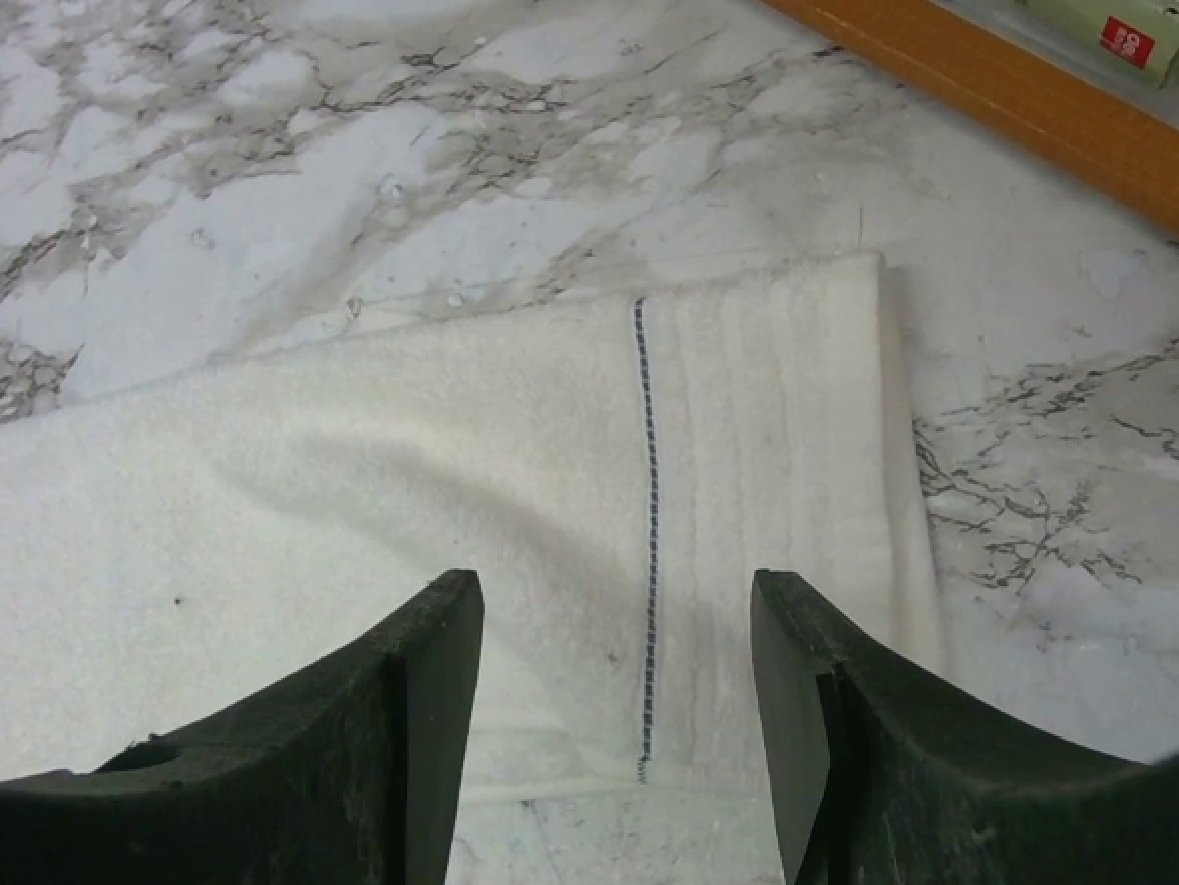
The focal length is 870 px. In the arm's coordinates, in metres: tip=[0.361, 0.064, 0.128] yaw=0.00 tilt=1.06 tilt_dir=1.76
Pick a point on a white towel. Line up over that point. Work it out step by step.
White towel: at (87, 568)
Where the gripper would land: (754, 595)
Offset right in the image: about -0.263 m
Offset up in the image: about 0.013 m
Image right, in the arm's axes = (cos(yaw), sin(yaw)) = (cos(0.00), sin(0.00)) = (1.000, 0.000)
Image up, in the arm's axes = (-sin(yaw), cos(yaw)) = (0.000, 1.000)
Move = offset right * image right + offset up * image up = -0.263 * (1.000, 0.000) + 0.013 * (0.000, 1.000) = (-0.263, 0.013) m
Goal = tip + move = (0.361, 0.064) + (-0.263, 0.013) = (0.098, 0.077) m
Length of the move = sqrt((-0.263)^2 + 0.013^2) = 0.263 m
Already lined up (within 0.02 m)? 0.263 >= 0.02, so no
